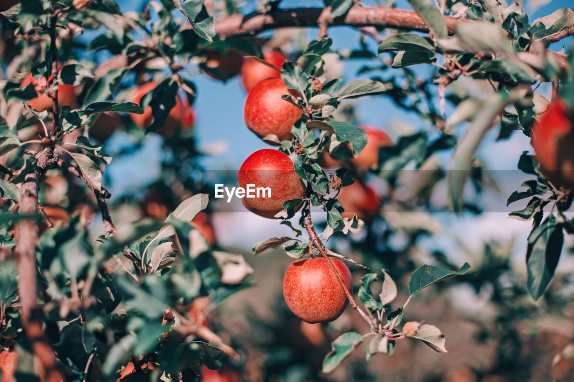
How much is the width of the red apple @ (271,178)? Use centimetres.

7

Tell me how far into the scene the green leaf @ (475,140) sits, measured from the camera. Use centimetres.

26

